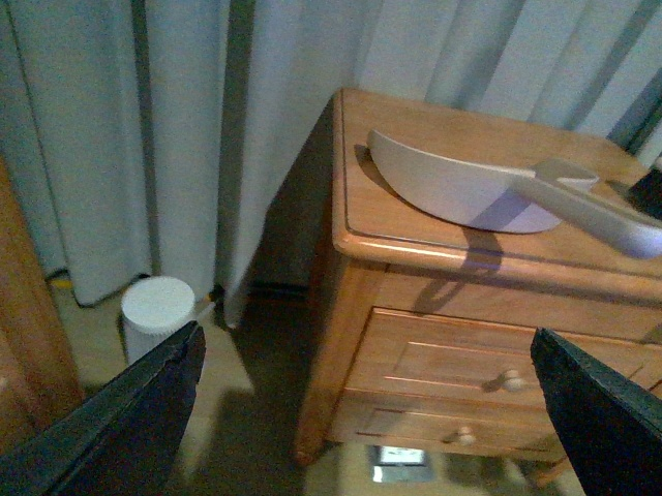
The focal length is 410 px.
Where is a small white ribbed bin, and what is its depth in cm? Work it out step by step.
Location: (159, 304)
Endpoints: (124, 330), (185, 284)
Span in pixels = sqrt((185 - 124)^2 + (330 - 284)^2) = 76 px
Physical span: about 12.3 cm
Distance = focal length * physical span / span in pixels = 410 * 12.3 / 76 = 66.4 cm
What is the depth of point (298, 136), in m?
0.69
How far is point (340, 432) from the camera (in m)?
0.60
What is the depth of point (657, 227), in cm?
23.5
